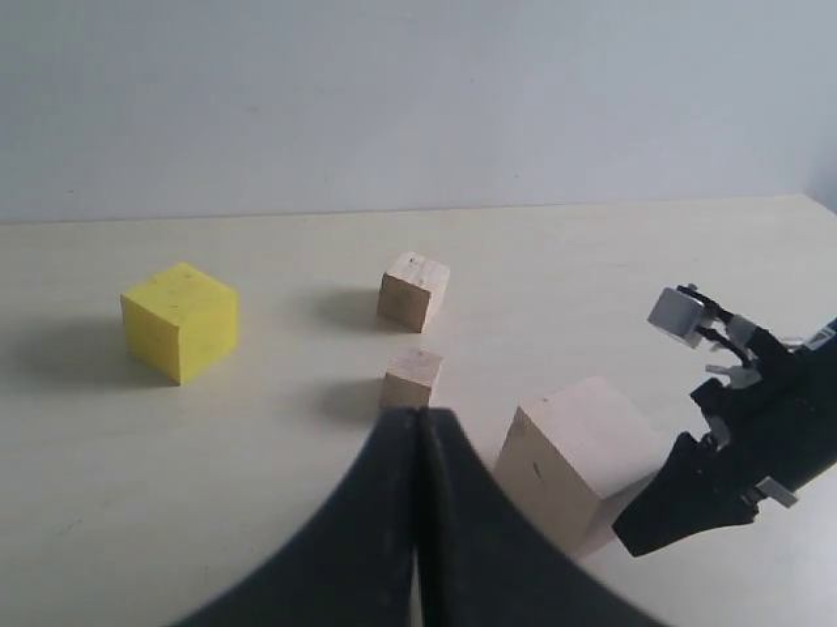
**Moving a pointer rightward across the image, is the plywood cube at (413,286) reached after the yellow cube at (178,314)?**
yes

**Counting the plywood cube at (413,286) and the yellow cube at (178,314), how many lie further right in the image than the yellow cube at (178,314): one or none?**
one

